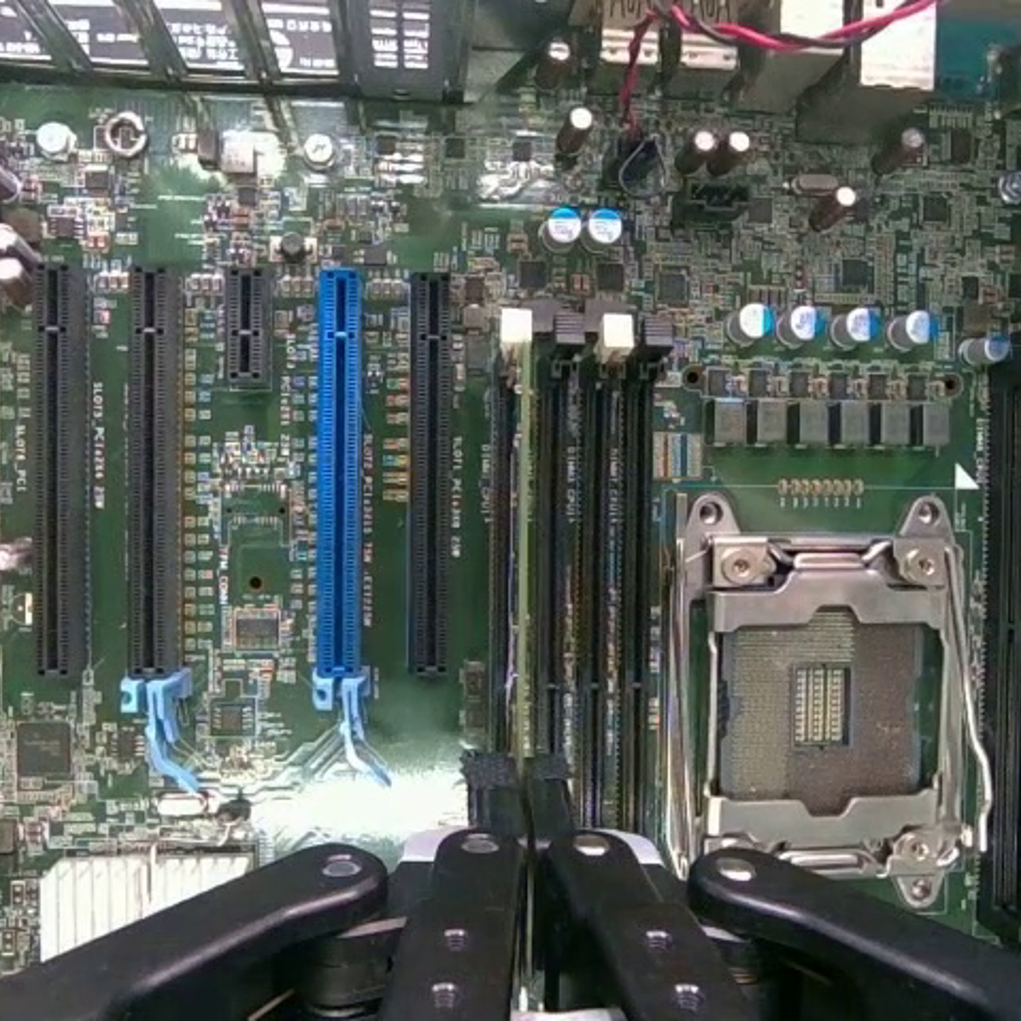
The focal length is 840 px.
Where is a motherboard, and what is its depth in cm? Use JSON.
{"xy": [303, 452], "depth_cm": 19.3}
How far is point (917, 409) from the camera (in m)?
0.202
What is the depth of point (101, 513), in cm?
18.8
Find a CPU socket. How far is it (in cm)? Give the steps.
Position in the image: (817, 700)
Endpoints: (662, 698), (975, 701)
Apparent span = sqrt((975 - 662)**2 + (701 - 698)**2) = 313 px
Actual span ~ 7.9 cm
Depth = focal length * actual span / apparent span = 840 * 7.9 / 313 = 21.2 cm
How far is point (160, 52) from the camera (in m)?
0.175
